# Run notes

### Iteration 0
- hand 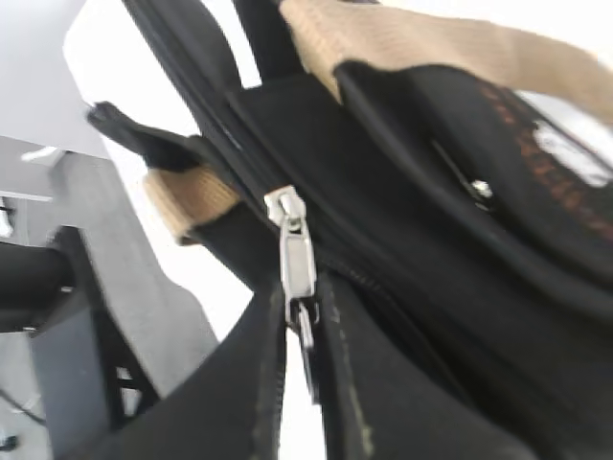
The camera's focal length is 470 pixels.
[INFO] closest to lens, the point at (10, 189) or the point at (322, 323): The point at (322, 323).
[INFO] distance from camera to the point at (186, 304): 151 centimeters.
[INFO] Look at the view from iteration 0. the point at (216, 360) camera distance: 8 centimeters.

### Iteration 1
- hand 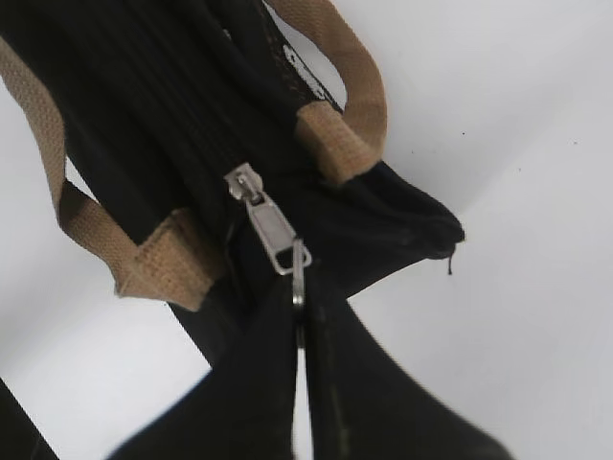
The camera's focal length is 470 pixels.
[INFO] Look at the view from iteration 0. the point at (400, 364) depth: 8 centimeters.
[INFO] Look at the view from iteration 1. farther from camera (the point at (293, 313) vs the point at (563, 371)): The point at (563, 371).
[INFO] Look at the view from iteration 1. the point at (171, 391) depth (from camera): 34 centimeters.
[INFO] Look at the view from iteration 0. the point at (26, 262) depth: 48 centimeters.
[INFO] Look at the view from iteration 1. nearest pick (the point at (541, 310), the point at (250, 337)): The point at (250, 337).
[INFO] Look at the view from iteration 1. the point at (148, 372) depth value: 34 centimeters.
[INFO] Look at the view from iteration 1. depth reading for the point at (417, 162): 33 centimeters.
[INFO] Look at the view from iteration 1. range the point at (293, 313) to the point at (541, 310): 28 centimeters.
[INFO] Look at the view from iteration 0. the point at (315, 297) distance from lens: 11 centimeters.
